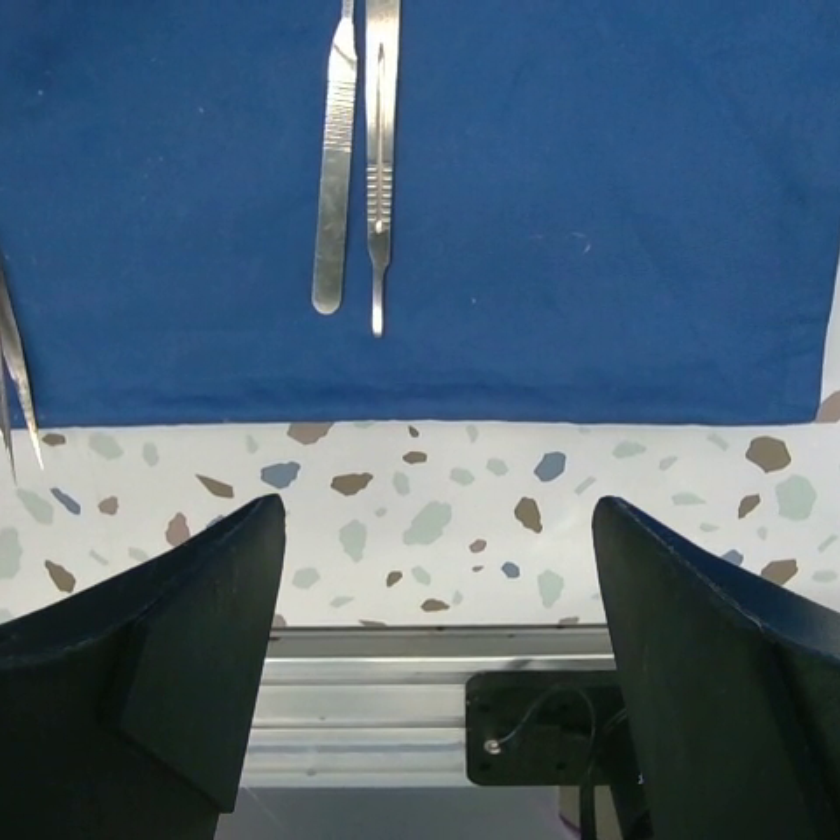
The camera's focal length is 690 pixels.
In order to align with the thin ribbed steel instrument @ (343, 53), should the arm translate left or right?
left
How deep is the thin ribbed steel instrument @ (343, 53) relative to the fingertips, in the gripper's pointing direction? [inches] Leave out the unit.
6.8
